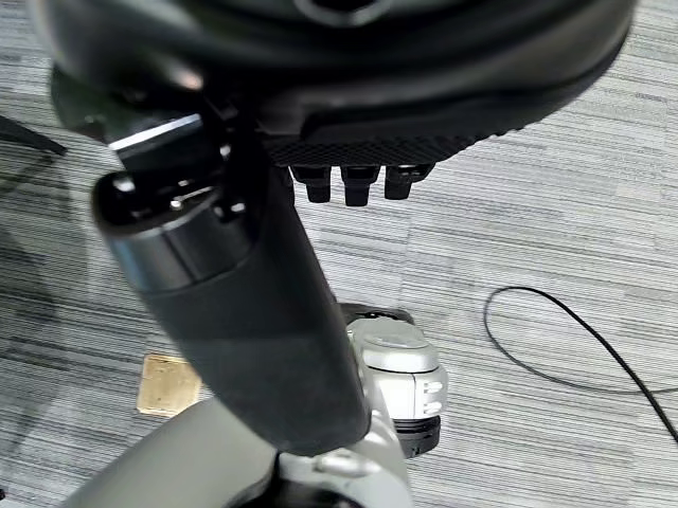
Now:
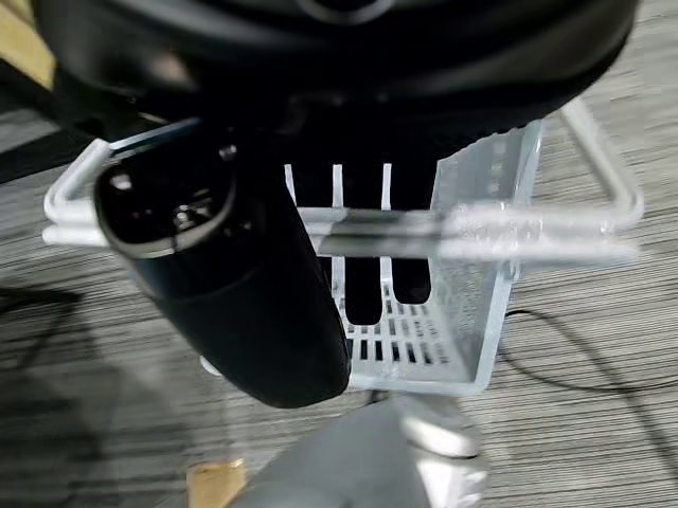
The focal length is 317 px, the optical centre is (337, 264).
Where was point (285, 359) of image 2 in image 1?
on the gripper
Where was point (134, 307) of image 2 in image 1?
hidden
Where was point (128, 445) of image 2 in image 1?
[87, 317]
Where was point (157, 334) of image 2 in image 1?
hidden
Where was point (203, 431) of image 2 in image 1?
hidden
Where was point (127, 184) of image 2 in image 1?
on the gripper
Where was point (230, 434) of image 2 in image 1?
hidden
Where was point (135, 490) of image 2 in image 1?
[84, 361]
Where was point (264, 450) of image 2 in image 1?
hidden
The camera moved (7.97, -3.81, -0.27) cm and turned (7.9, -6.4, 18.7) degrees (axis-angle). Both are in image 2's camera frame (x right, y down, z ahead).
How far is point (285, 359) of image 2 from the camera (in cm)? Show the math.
Same point in image 1: it moves with the camera, so can't triangulate
Estimated depth ≈ 6.8 cm
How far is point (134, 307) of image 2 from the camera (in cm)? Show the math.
Same point in image 1: hidden, so can't triangulate
Estimated depth ≈ 74.6 cm
